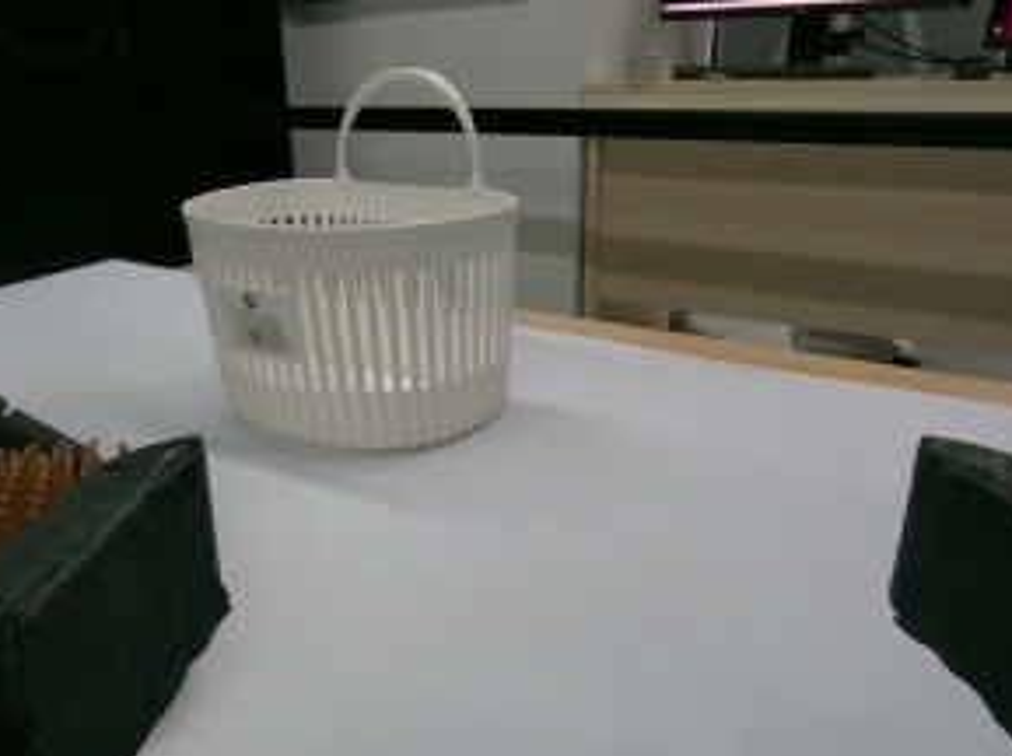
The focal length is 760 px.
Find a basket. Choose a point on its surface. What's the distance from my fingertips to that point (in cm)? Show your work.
Where the fingertips would meet: pixel (545, 463), depth ≈ 11.2 cm
Basket: pixel (355, 271), depth ≈ 30.0 cm
Ahead = object depth − fingertip depth = 30.0 − 11.2 = 18.8 cm
Right of the fingertips ≈ -6.0 cm
Down from the fingertips ≈ -6.5 cm
Total distance = √(ahead² + right² + down²) = √(18.8² + (-6.0)² + (-6.5)²) = 20.8 cm
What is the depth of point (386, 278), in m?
0.30
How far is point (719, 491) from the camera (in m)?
0.30
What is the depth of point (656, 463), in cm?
32.9
